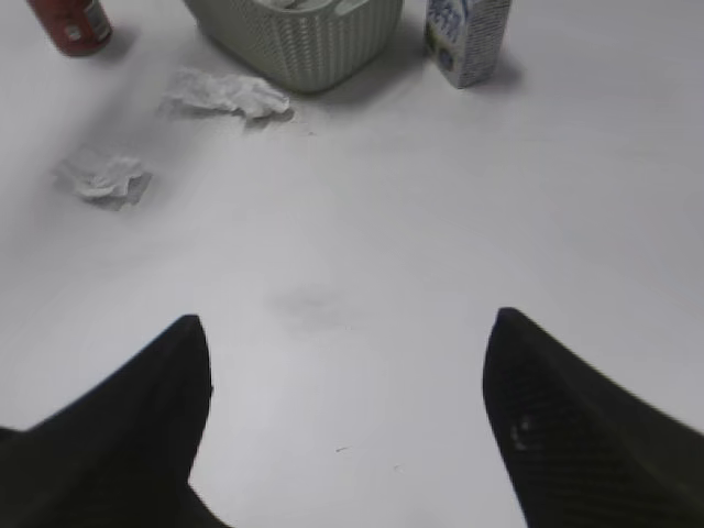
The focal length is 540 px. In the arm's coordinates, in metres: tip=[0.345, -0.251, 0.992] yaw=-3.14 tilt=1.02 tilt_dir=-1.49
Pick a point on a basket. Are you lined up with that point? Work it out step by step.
Basket: at (314, 50)
Going straight down, the gripper lands at: (394, 504)
Offset right in the image: about -0.040 m
Offset up in the image: about 0.304 m
Image right, in the arm's axes = (cos(yaw), sin(yaw)) = (cos(-3.14), sin(-3.14)) = (-1.000, -0.002)
Image up, in the arm's axes = (-sin(yaw), cos(yaw)) = (0.002, -1.000)
Move = offset right * image right + offset up * image up = -0.040 * (-1.000, -0.002) + 0.304 * (0.002, -1.000) = (0.041, -0.304) m
Target = tip + move = (0.345, -0.251) + (0.041, -0.304) = (0.386, -0.555) m
Length of the move = sqrt(0.041^2 + (-0.304)^2) = 0.307 m
Lined up (within 0.02 m)? 0.307 >= 0.02, so no
